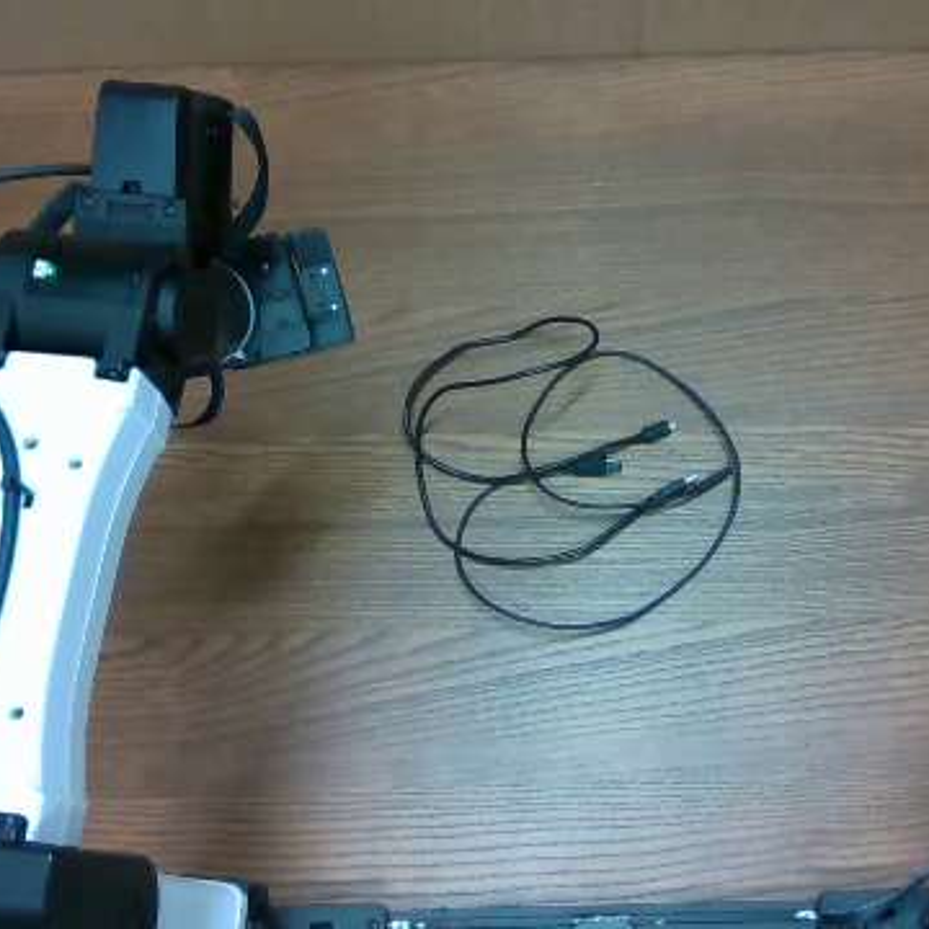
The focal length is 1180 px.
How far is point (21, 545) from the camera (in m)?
0.427
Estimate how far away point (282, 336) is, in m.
0.646
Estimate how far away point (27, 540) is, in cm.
42.7
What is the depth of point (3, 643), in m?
0.415
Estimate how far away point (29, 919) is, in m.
0.383
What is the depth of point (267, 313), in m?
0.645
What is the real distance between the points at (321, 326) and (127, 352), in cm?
21.9
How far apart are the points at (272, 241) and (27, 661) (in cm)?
29.8
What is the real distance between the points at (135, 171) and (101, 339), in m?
0.101
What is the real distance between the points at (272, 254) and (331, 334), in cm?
5.5
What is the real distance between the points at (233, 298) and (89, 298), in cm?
13.3
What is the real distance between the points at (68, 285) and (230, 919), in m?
0.383
